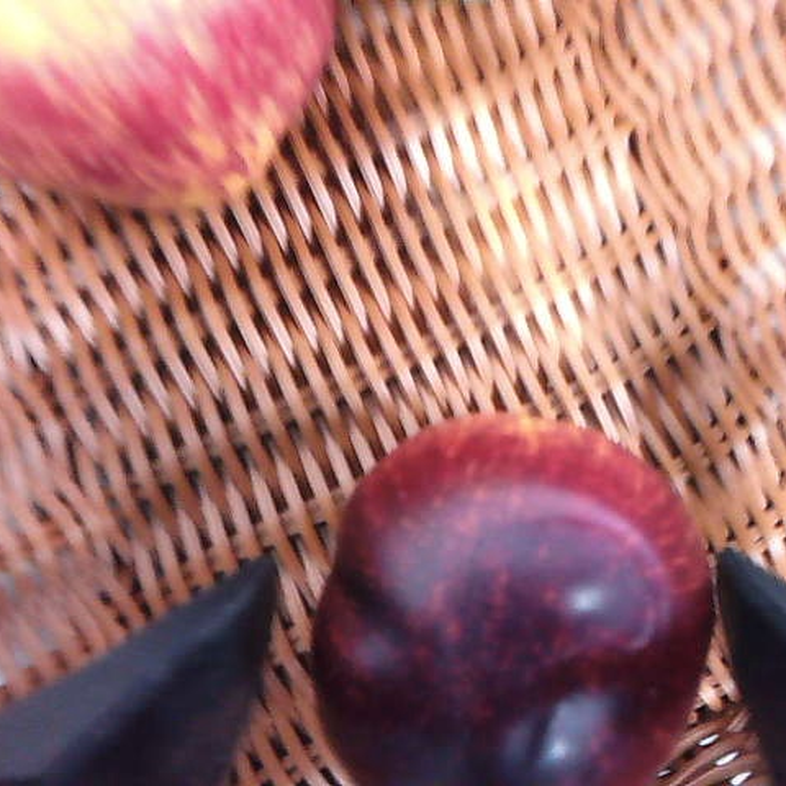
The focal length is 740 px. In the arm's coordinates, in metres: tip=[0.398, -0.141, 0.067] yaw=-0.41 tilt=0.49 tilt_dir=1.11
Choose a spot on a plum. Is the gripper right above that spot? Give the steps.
Plum: at (514, 603)
Going straight down, the gripper lands at: (504, 572)
Gap right in the picture ≈ 0.000 m
Gap up in the picture ≈ -0.001 m
Picture right, in the arm's axes = (cos(yaw), sin(yaw)) = (cos(-0.41), sin(-0.41)) = (0.917, -0.399)
Picture up, in the arm's axes = (-sin(yaw), cos(yaw)) = (0.399, 0.917)
Move = gap right × picture right + gap up × picture up = 0.000 × (0.917, -0.399) + (-0.001) × (0.399, 0.917) = (0.000, -0.001) m
Goal = tip + move = (0.398, -0.141) + (0.000, -0.001) = (0.398, -0.142) m
Length of the move = √(0.000² + (-0.001)²) = 0.001 m
Lined up (within 0.02 m)? 0.001 < 0.02, so yes
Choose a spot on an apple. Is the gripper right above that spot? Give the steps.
Apple: at (135, 92)
Going straight down, the gripper lands at: (504, 572)
Gap right in the picture ≈ -0.051 m
Gap up in the picture ≈ 0.066 m
Picture right, in the arm's axes = (cos(yaw), sin(yaw)) = (cos(-0.41), sin(-0.41)) = (0.917, -0.399)
Picture up, in the arm's axes = (-sin(yaw), cos(yaw)) = (0.399, 0.917)
Move = gap right × picture right + gap up × picture up = -0.051 × (0.917, -0.399) + 0.066 × (0.399, 0.917) = (-0.020, 0.081) m
Goal = tip + move = (0.398, -0.141) + (-0.020, 0.081) = (0.378, -0.060) m
Length of the move = √((-0.020)² + 0.081²) = 0.083 m
Lined up (within 0.02 m)? 0.083 ≥ 0.02, so no
